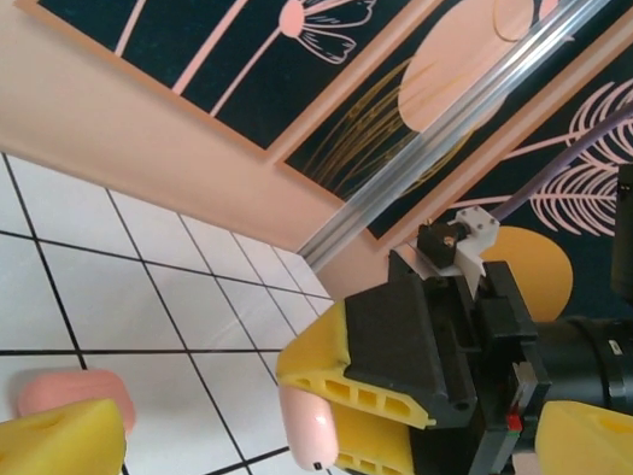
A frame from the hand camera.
How far away does the coral case at pixel (60, 392) sit from the point where this was shot? No need to be exact.
Approx. 248 millimeters
Need to know the nearer one: the spot at pixel (188, 339) or the held peach case at pixel (308, 422).
The held peach case at pixel (308, 422)
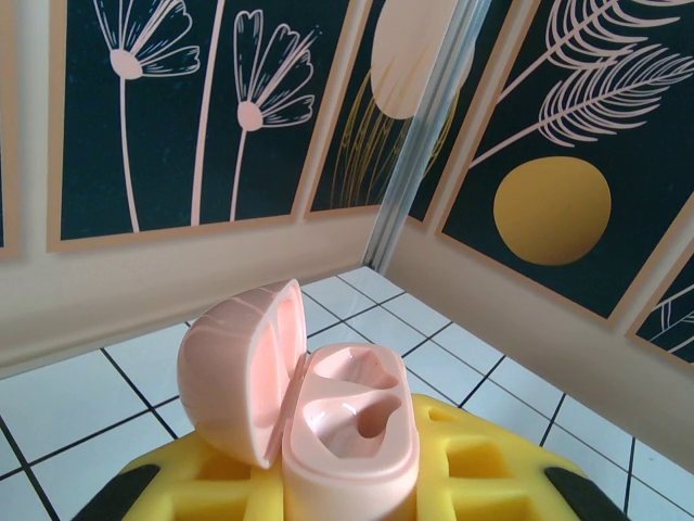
How far away does the spot at pixel (419, 408) sit from the point where this was shot? No need to be exact.
Approx. 80 millimeters
Need to know the nearer one: the lid at pixel (234, 368) or the spot at pixel (388, 301).
The lid at pixel (234, 368)
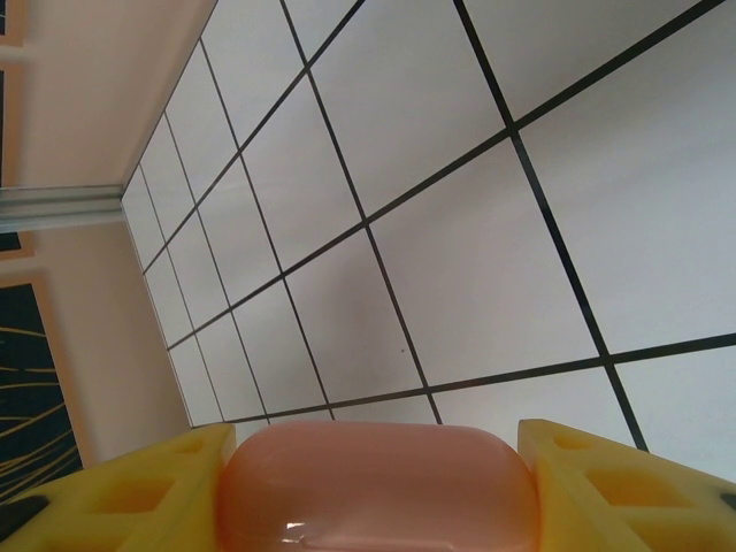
How far away does the case at pixel (381, 489) sit from the point where this was shot? No need to be exact.
Approx. 75 millimeters
Need to know the nearer one: the spot at pixel (59, 513) or the spot at pixel (574, 370).
The spot at pixel (59, 513)
